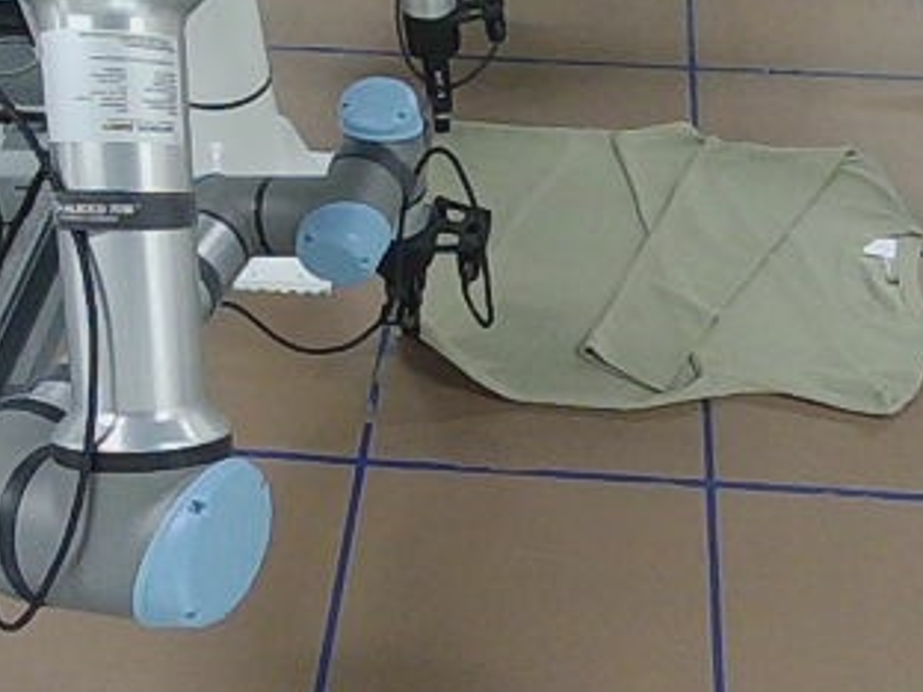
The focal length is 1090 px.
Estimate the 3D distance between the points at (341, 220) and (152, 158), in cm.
30.7
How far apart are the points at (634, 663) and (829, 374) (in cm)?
45.7
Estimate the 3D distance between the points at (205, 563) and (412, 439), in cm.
58.1
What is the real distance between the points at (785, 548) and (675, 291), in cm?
39.5
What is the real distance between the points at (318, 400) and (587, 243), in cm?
43.0
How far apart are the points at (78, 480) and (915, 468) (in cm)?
92.9
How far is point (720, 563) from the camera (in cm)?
118.0
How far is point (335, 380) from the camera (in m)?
1.326
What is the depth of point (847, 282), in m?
1.414
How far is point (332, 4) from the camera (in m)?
1.799
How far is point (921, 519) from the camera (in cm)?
121.8
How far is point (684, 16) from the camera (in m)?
1.786
